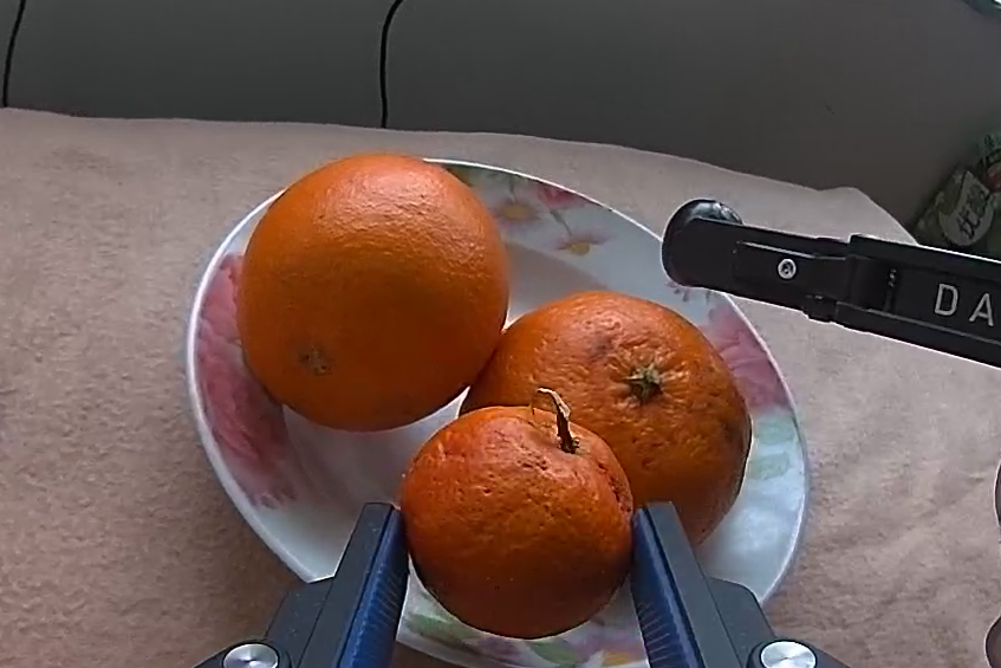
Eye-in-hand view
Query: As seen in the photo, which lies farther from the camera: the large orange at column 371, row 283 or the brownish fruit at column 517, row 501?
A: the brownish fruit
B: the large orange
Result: B
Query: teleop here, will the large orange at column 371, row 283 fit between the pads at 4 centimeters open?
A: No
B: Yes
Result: A
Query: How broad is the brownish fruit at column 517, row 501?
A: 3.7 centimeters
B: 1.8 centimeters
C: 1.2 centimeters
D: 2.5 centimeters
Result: A
